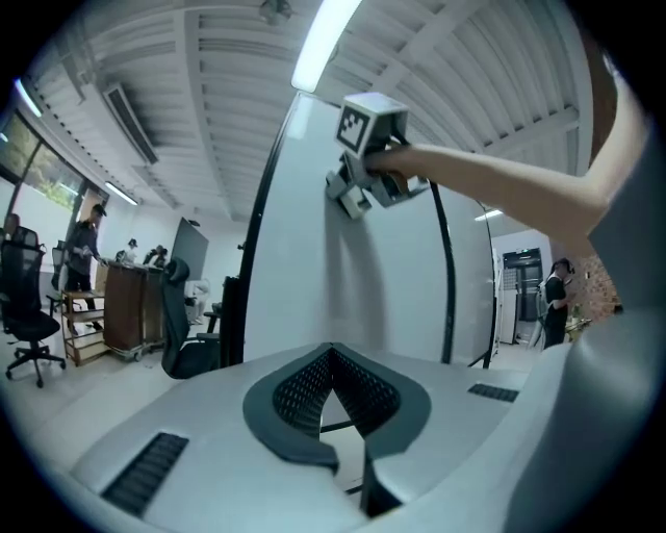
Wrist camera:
From the viewpoint of this photo, the board located at (344, 281) is 31.4 cm away.
Measured in 3D, the distance from the board located at (344, 281) to the surface at (313, 236) is 10.9 cm.
Seen from the camera, the surface at (369, 322) lies further off than the surface at (459, 159) by about 18.2 cm.
The surface at (313, 236) sits 30.2 cm from the camera.
The distance from the camera to the surface at (333, 336) comes out to 29.2 cm.
